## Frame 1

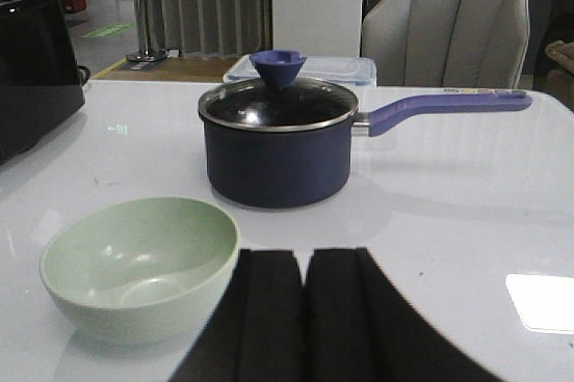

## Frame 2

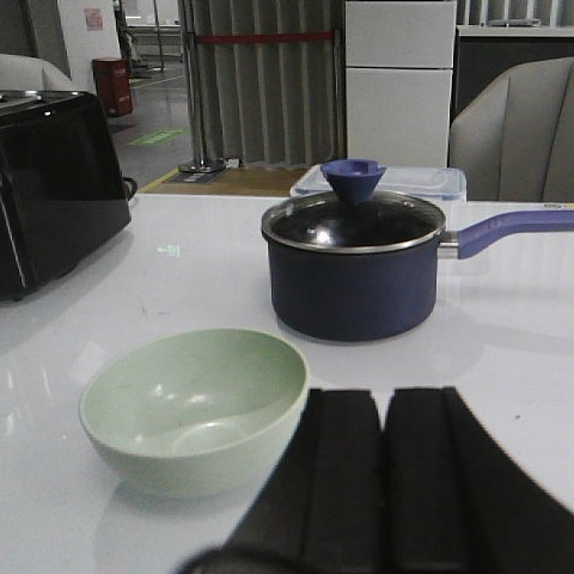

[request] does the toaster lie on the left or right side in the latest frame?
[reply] Left
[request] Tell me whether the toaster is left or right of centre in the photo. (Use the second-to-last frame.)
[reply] Left
